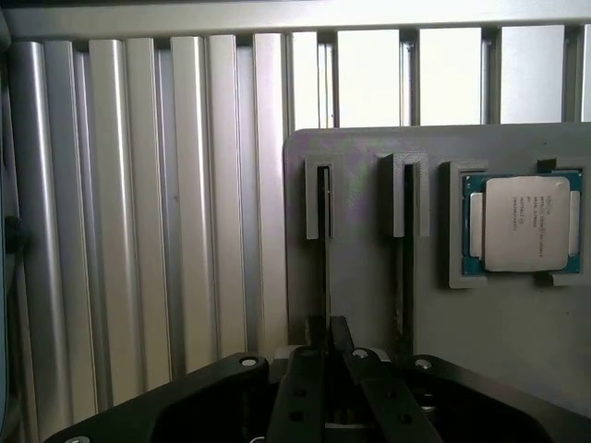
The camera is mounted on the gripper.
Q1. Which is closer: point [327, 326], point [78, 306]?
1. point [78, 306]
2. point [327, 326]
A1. 2

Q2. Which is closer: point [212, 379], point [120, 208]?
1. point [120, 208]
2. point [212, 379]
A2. 2

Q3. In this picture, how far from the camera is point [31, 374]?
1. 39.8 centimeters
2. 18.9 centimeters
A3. 2

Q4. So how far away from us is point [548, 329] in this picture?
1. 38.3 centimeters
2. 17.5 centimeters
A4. 2

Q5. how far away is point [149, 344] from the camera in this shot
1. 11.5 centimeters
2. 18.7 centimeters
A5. 2

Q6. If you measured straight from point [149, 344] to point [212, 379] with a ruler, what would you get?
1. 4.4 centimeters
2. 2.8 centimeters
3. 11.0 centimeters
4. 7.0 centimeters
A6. 3

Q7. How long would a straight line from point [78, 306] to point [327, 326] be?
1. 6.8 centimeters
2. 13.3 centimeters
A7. 2

